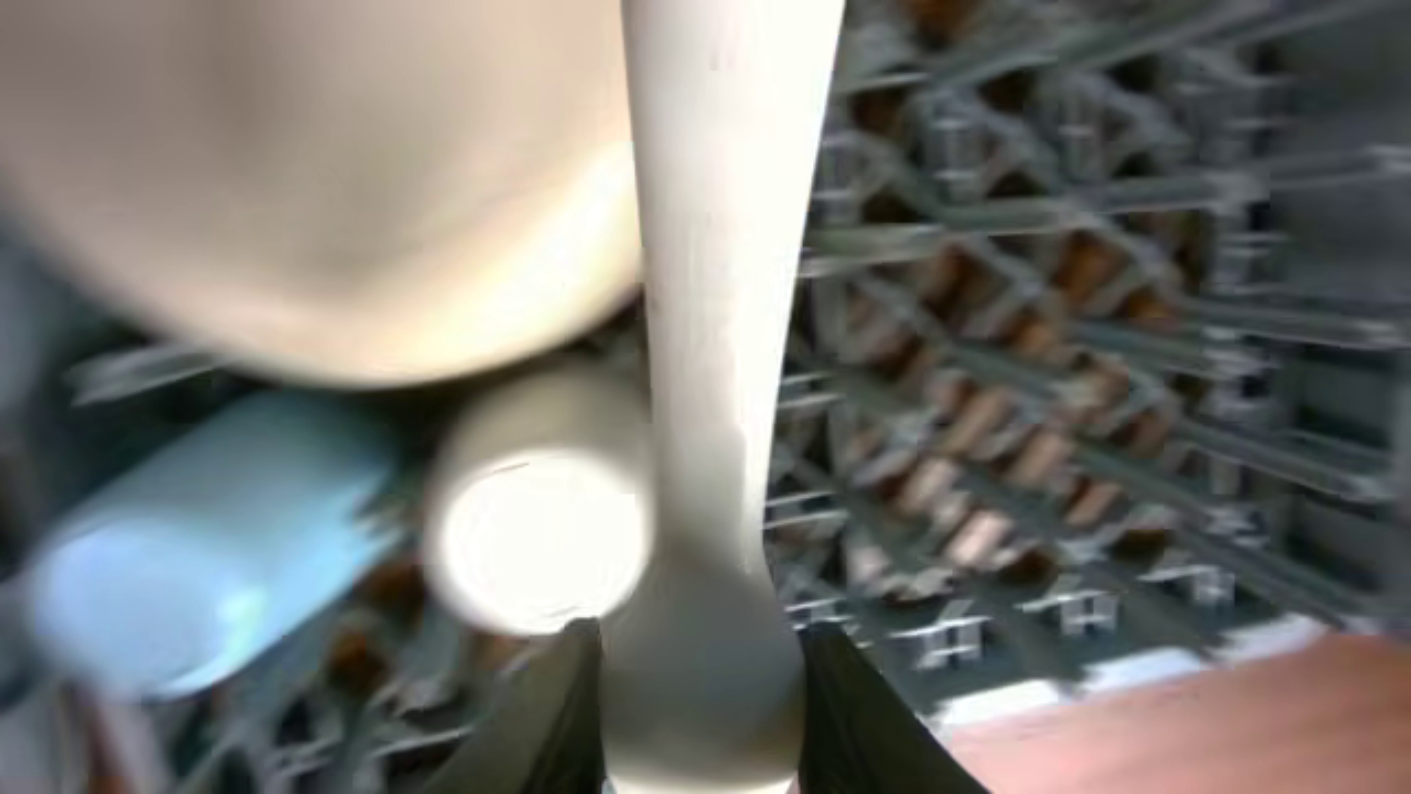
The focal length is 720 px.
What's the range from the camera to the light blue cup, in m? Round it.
0.18 m
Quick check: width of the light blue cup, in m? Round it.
0.06 m
